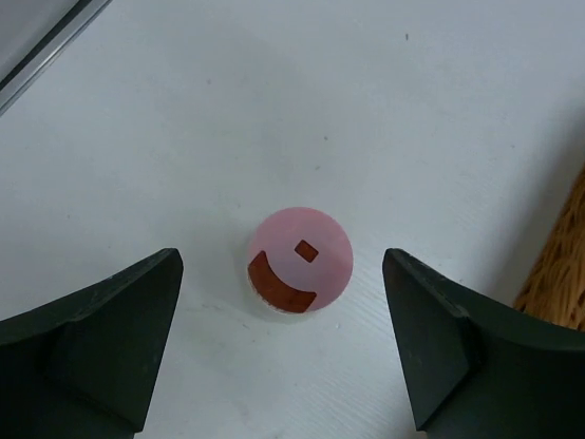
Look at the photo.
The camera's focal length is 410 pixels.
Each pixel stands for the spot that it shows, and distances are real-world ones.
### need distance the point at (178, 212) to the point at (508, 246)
approximately 238 mm

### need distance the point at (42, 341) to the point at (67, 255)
approximately 232 mm

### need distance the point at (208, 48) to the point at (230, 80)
approximately 33 mm

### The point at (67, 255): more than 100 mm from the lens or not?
yes

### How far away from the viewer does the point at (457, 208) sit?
approximately 302 mm

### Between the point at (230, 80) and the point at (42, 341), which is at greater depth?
the point at (230, 80)

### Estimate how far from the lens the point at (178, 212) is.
approximately 287 mm

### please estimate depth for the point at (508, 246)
approximately 298 mm

